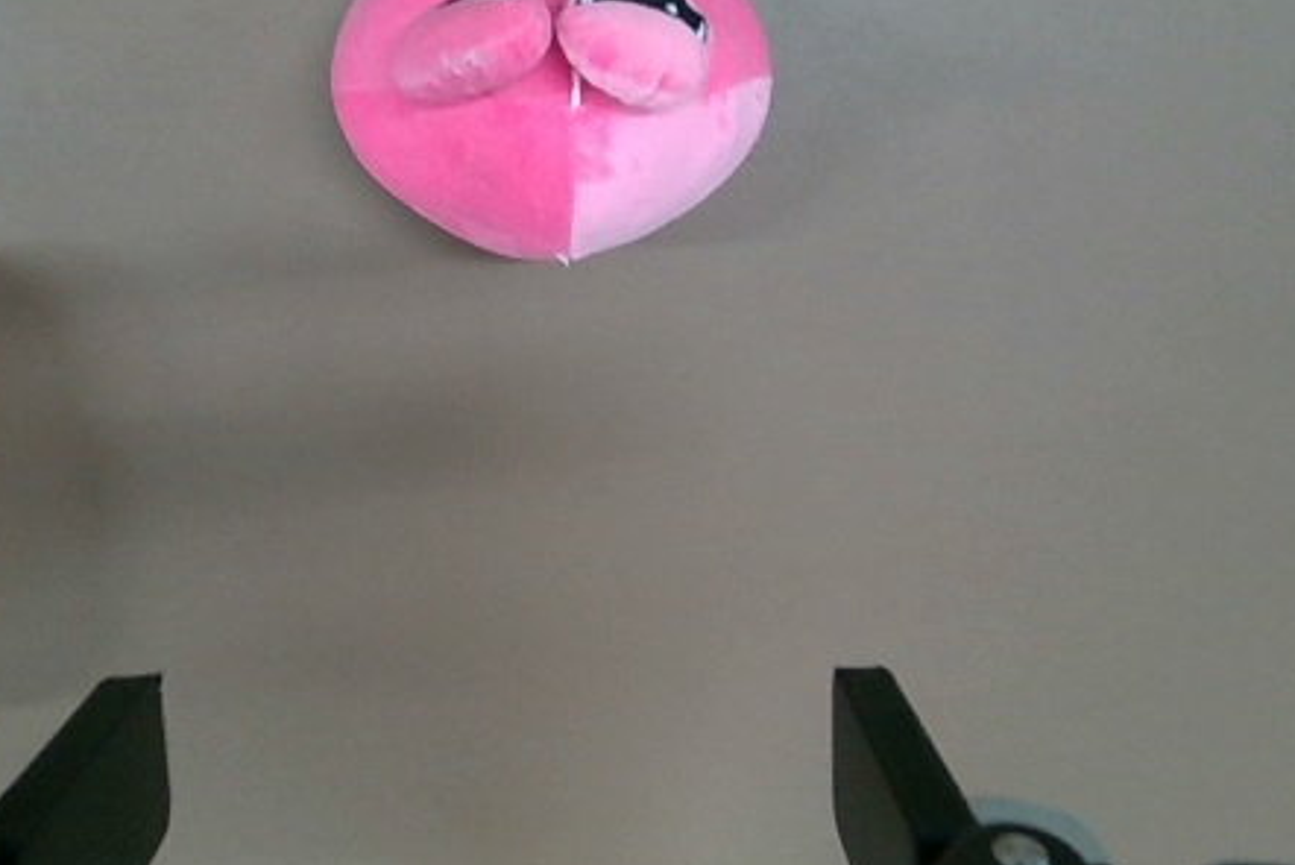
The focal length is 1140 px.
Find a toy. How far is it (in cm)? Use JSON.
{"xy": [549, 115], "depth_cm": 42.9}
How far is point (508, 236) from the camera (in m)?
0.476
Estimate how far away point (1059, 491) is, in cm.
60.1
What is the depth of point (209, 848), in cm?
64.9
